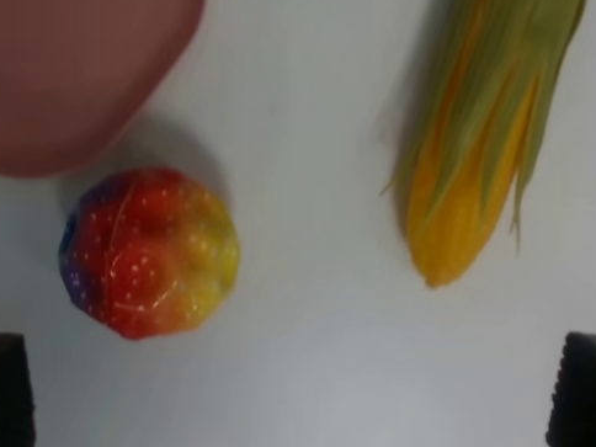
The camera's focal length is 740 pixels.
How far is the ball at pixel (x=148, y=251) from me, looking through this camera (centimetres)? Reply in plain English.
Somewhere near 25.3 centimeters.
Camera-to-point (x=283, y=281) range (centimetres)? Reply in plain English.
It's roughly 29.4 centimeters from the lens.
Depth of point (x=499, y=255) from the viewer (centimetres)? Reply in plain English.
Looks like 29.2 centimeters.
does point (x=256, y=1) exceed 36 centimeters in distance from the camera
no
